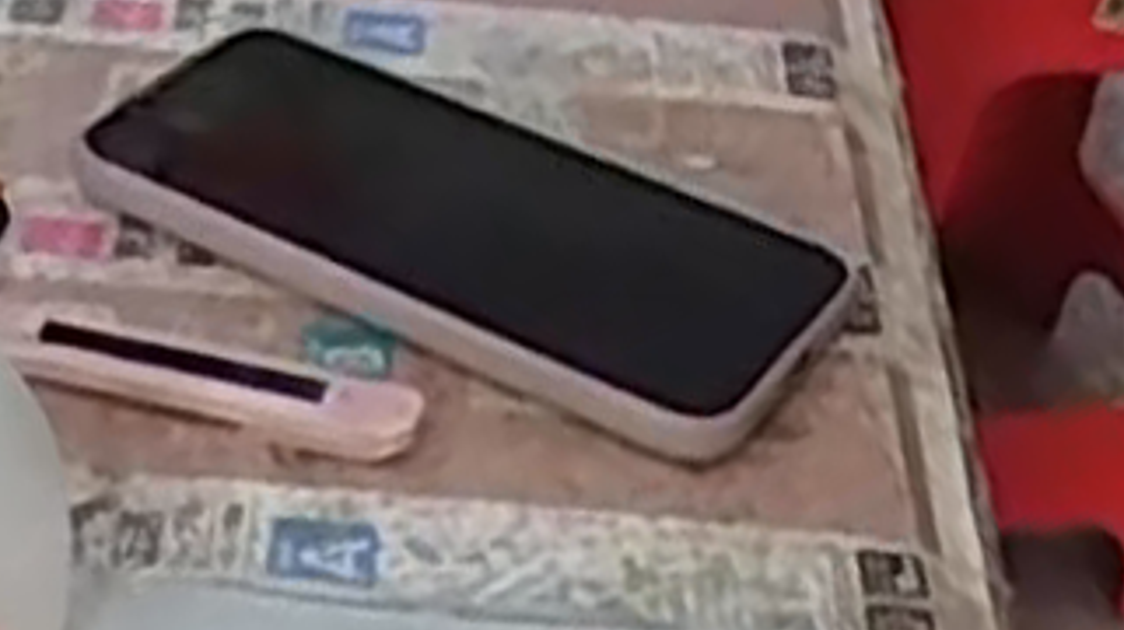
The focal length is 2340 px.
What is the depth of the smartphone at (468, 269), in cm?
50.4
